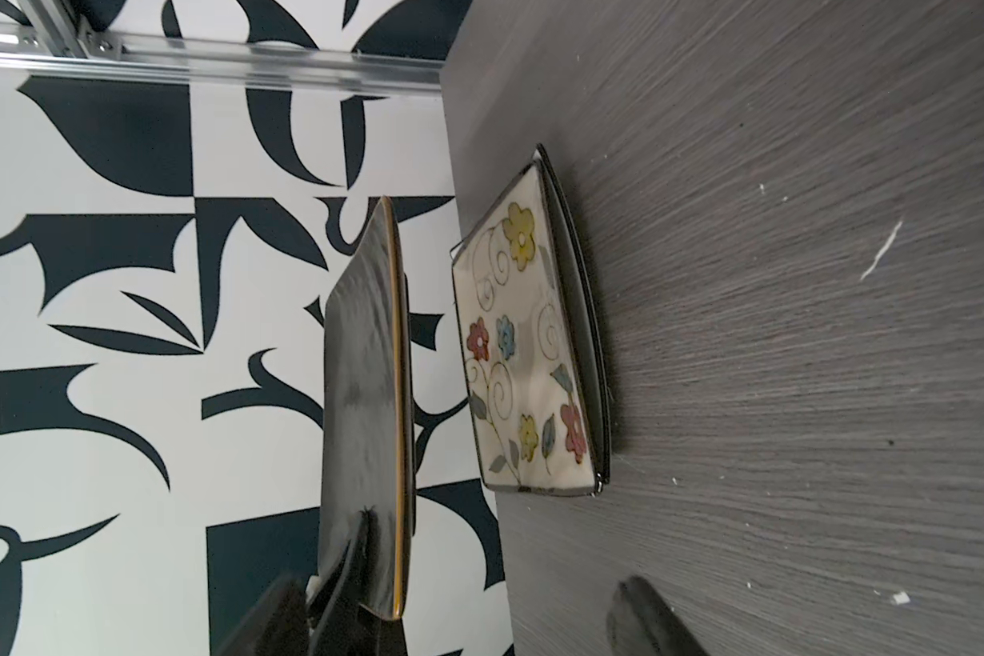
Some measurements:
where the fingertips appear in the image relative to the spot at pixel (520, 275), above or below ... Below.
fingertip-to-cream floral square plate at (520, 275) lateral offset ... Right by 2.0 inches.
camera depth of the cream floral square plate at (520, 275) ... 16.8 inches.
